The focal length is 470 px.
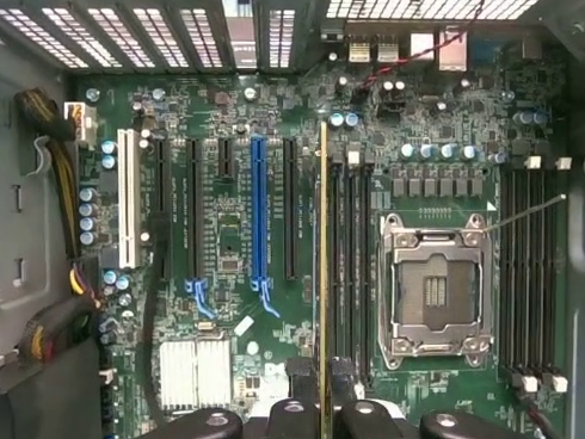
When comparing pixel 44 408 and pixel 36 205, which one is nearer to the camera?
pixel 44 408

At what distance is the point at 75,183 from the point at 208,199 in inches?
3.30

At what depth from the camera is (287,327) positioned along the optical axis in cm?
30.9

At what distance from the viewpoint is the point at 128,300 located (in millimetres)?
303

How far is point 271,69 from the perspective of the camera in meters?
0.30

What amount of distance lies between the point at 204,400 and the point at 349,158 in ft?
0.59

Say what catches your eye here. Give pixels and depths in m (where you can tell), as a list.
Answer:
- ram (325, 296)
- CPU socket (438, 289): 0.311 m

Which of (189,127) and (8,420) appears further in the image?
(189,127)

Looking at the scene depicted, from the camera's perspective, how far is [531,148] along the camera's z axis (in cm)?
31.5

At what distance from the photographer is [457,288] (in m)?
0.31

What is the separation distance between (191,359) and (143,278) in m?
0.06

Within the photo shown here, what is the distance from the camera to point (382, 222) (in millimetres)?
311

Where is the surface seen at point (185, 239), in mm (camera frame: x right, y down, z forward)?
(-70, 13, 306)

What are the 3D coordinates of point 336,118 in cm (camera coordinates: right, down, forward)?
(2.8, -6.4, 30.2)

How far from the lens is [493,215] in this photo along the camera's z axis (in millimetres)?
315

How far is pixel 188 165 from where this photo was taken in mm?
303

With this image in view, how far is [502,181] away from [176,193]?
0.21 meters

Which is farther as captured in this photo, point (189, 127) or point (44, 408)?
point (189, 127)
